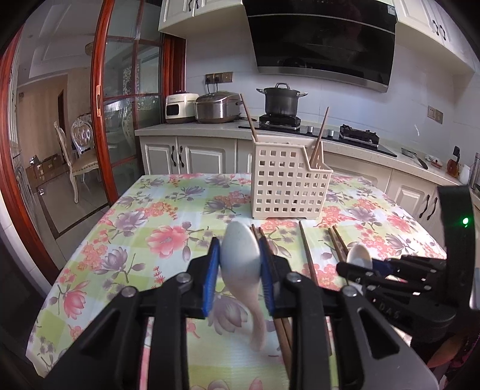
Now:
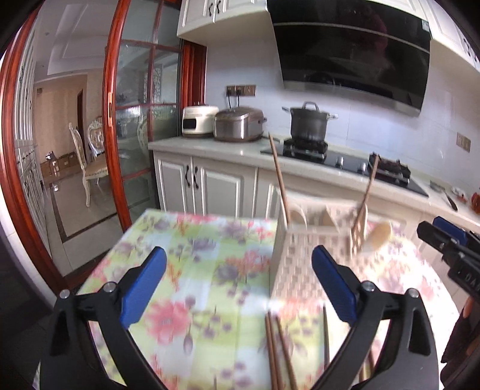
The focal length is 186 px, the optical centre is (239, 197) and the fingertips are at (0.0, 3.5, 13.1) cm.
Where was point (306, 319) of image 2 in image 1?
[285, 231]
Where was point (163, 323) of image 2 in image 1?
[164, 242]
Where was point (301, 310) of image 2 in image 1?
[280, 225]
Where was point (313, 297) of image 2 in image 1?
[288, 216]
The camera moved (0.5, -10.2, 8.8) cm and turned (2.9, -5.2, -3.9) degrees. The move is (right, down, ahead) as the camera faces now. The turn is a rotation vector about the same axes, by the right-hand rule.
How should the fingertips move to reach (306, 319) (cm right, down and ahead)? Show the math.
Match in image 1: (285, 231)
Lens distortion: too large to triangulate
Depth by eye ≈ 22.4 cm
Right of the camera ≈ 10.3 cm
Down from the camera ≈ 18.7 cm
Offset = (right, down, depth) - fingertips = (10.3, 18.7, 22.4) - (0.0, 3.5, 13.1) = (10.3, 15.2, 9.3) cm
Between the fingers? no
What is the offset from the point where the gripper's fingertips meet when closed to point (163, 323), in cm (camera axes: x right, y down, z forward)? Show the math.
Match in image 1: (164, 242)
Lens distortion: too large to triangulate
Depth by eye ≈ 20.9 cm
Right of the camera ≈ -11.1 cm
Down from the camera ≈ 18.4 cm
Offset = (right, down, depth) - fingertips = (-11.1, 18.4, 20.9) - (0.0, 3.5, 13.1) = (-11.1, 14.9, 7.8) cm
Between the fingers? no
